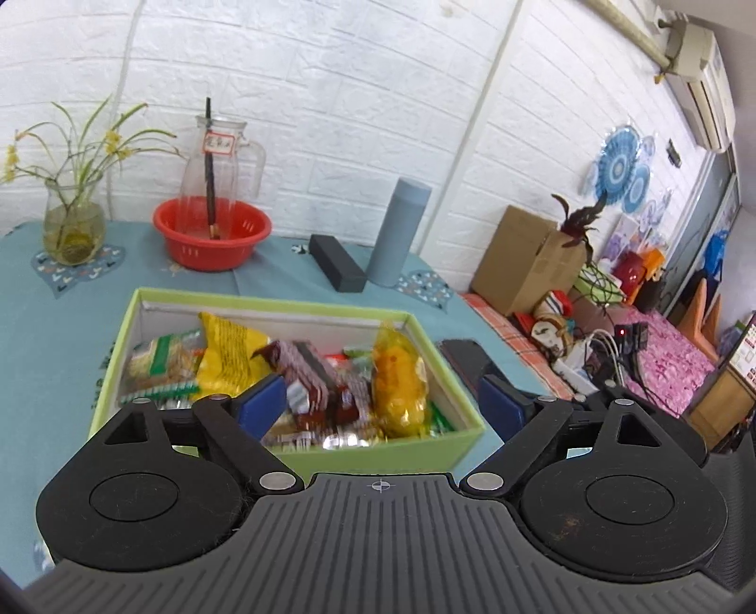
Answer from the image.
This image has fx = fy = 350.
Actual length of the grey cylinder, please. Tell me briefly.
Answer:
Roughly 18.7 centimetres.
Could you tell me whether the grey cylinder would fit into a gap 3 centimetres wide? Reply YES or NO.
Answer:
NO
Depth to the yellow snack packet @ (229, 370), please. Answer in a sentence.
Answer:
That's 23.6 centimetres.
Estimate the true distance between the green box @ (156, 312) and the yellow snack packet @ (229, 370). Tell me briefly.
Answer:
About 10.7 centimetres, straight-line.
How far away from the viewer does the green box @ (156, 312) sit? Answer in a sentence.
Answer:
It's 27.0 centimetres away.
